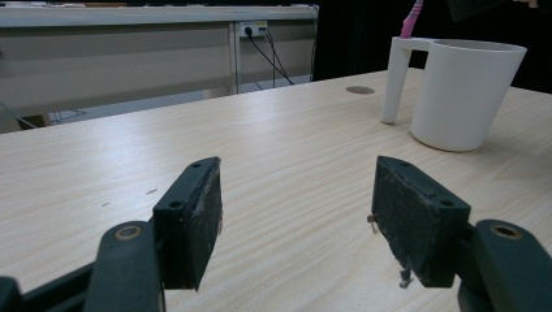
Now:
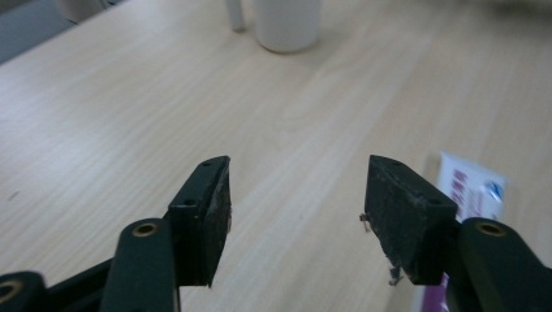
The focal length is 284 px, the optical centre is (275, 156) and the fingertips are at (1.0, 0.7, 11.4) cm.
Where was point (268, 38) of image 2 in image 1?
[425, 131]
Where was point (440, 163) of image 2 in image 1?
out of view
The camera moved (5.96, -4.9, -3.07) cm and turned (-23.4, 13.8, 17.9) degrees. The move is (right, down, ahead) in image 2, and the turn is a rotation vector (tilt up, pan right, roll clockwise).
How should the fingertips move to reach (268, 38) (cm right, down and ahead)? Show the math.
In image 1: (425, 131)
Lens distortion: small
Corrected for the turn = (425, 131) rotated by (23.4, -13.8, -17.9) degrees = (328, -28)
Shift in y = -28 - 38 = -66 px
Pixels from centre = -28 - 156 = -184 px
Depth = (focal length * move down - pixels from centre * move ahead) / shift = (284 * (-4.9) - (-184) * (-3.07)) / (-66) = (-1391.6 - 564.88) / (-66) = -1956.48 / (-66) = 29.6 cm
Right of the camera = (x - centre x) * depth / focal length = (268 - 275) * 29.6 / 284 = -0.7 cm
Down from the camera = (y - centre y) * depth / focal length = (38 - 156) * 29.6 / 284 = -12.3 cm
Offset = (right, down, depth) - fingertips = (-0.7, -12.3, 29.6) - (1.0, 0.7, 11.4) = (-1.7, -13.0, 18.2) cm
Is that point where the fingertips would close? no
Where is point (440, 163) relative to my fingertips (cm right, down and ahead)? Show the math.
In image 1: out of view, so can't triangulate
Depth: about 21.6 cm
Right of the camera: about 12.7 cm
Down from the camera: about 0.5 cm
Offset = (right, down, depth) - fingertips = (12.7, 0.5, 21.6) - (1.0, 0.7, 11.4) = (11.7, -0.2, 10.2) cm
Is that point where the fingertips would close? no
